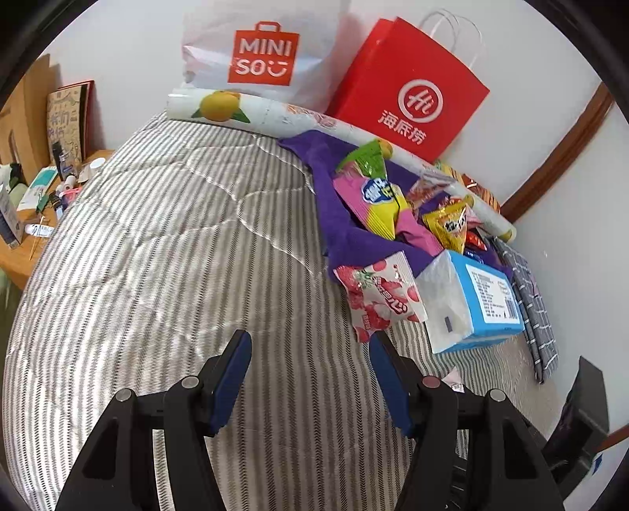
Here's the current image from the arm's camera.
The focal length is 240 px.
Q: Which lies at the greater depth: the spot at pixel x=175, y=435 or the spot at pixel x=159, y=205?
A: the spot at pixel x=159, y=205
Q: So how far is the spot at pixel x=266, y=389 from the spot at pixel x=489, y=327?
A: 19.7 centimetres
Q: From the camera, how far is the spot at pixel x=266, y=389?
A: 13.5 centimetres
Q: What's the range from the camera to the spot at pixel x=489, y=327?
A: 17.3 centimetres
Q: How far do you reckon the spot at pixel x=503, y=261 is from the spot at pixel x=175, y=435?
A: 57.3 centimetres
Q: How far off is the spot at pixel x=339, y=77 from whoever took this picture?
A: 35.0 centimetres
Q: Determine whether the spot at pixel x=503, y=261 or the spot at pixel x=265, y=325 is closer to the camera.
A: the spot at pixel x=265, y=325
